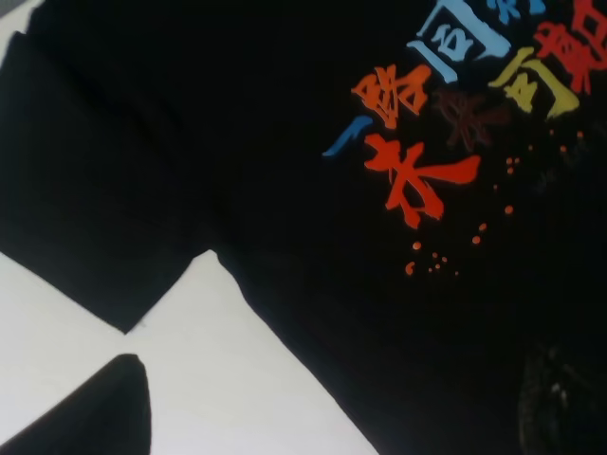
I'd like to know the distance between the spot at pixel (x=215, y=156) and the sleeve @ (x=84, y=217).
=> About 8.6 cm.
Let me check the distance from the spot at pixel (x=559, y=319) to the spot at pixel (x=389, y=224).
=> About 10.8 cm.
What depth does the camera see the sleeve @ (x=84, y=217) at?
=> About 34.6 cm.
How far do you reckon the spot at pixel (x=177, y=239) is from the spot at pixel (x=524, y=275)?
=> About 20.3 cm.
Kindly provide the distance between the spot at pixel (x=367, y=179) and the spot at pixel (x=121, y=125).
=> About 15.7 cm.
The spot at pixel (x=524, y=275) is how far from the camera?
=> About 33.2 cm.
Quick one: depth of the spot at pixel (x=177, y=239)?
=> About 34.3 cm.
